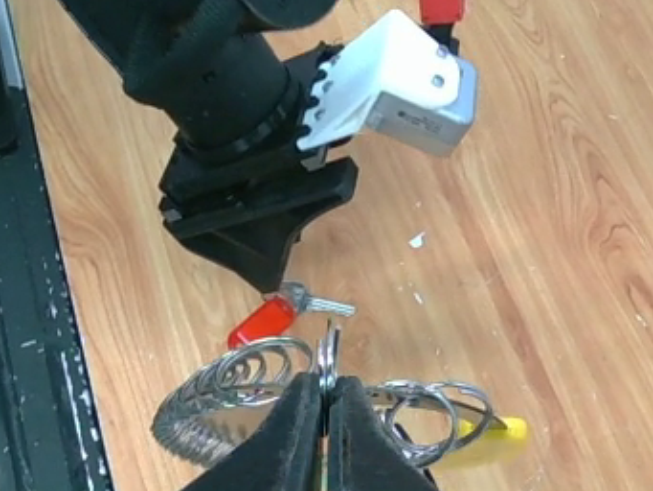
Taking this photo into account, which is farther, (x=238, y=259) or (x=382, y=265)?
(x=382, y=265)

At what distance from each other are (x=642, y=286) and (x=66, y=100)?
0.423 m

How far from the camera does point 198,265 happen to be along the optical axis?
0.489 meters

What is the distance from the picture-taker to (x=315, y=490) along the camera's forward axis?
0.097 metres

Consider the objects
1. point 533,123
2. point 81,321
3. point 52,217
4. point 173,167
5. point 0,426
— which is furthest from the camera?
point 533,123

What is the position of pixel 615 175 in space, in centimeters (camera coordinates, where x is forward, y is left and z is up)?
(54.2, -21.3, 5.1)

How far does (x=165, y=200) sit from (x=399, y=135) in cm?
12.0

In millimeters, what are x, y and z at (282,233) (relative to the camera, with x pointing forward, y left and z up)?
(380, 22, 6)

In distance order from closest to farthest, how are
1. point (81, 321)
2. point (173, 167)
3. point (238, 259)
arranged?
point (173, 167)
point (238, 259)
point (81, 321)

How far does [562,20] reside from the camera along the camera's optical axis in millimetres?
606

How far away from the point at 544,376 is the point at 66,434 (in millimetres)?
296

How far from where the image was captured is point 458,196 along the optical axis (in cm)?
52.5

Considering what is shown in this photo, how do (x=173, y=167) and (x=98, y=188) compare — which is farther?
(x=98, y=188)

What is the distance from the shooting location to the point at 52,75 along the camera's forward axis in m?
0.549

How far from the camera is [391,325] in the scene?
479 millimetres

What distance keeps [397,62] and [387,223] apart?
0.708 ft

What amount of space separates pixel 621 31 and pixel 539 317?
26.9cm

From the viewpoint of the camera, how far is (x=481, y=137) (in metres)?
0.549

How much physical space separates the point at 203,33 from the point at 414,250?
0.271 metres

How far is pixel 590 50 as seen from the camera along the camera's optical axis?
0.593 m

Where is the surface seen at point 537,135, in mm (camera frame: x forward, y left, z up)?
(553, -157, 81)

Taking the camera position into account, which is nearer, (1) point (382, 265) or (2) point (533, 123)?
(1) point (382, 265)

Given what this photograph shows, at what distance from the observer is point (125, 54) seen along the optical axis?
0.310m
